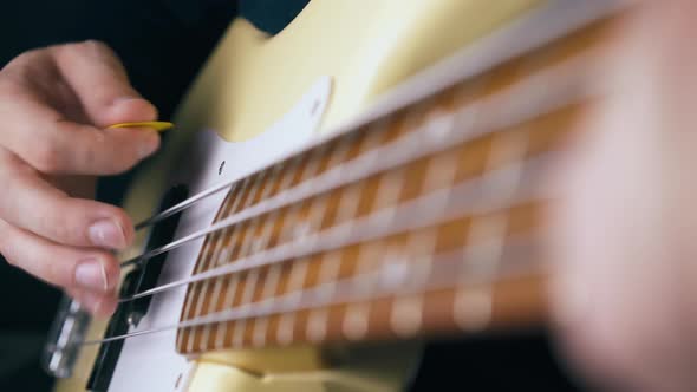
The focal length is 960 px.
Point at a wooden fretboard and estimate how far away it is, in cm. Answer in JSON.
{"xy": [397, 220], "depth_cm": 36.7}
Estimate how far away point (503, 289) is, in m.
0.322
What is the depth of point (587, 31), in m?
0.327
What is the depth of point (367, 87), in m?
0.477
